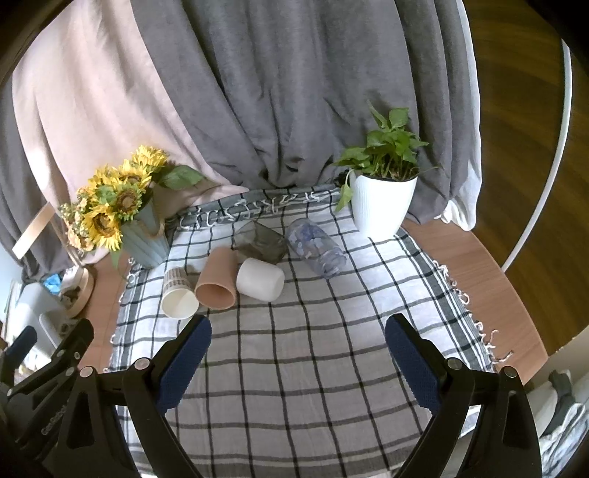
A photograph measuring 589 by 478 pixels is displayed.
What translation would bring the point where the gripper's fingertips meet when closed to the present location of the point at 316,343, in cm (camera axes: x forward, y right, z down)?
(20.9, 3.0, 10.9)

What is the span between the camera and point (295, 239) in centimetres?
42.7

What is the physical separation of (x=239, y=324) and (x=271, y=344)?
0.230 ft

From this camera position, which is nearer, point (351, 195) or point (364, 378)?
point (364, 378)

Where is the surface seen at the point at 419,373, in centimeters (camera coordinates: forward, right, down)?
(6.7, 4.6, 4.6)

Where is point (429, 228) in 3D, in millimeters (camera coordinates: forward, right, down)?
(498, 329, -60)

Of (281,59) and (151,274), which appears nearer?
(281,59)

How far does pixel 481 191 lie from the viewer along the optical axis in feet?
1.32

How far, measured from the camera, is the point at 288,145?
47.0 centimetres

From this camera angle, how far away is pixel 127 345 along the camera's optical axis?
0.34 meters

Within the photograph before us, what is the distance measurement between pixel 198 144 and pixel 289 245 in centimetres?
36.9

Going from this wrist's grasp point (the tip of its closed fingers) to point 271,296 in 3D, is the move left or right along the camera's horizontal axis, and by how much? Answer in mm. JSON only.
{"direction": "left", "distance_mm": 45}

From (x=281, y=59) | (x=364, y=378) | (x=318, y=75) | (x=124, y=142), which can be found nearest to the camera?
(x=364, y=378)

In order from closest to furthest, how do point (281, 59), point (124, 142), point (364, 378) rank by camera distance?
point (364, 378) → point (281, 59) → point (124, 142)

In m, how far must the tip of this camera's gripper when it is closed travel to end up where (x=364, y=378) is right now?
0.24

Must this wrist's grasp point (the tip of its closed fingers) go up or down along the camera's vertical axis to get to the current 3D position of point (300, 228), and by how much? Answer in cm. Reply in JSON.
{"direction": "up", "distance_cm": 8.1}

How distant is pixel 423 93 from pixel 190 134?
0.55 meters

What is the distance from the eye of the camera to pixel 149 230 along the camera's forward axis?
0.42 m

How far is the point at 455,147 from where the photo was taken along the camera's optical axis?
358mm

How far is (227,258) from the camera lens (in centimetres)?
41.5

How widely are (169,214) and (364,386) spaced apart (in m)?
0.61

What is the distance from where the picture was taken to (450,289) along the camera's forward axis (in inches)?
14.30

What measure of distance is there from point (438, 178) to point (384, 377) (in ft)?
1.37

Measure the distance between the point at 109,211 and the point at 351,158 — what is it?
1.413 ft

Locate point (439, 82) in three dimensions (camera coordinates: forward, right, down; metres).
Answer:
(0.269, 0.264, -0.316)

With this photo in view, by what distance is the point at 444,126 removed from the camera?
0.33 m
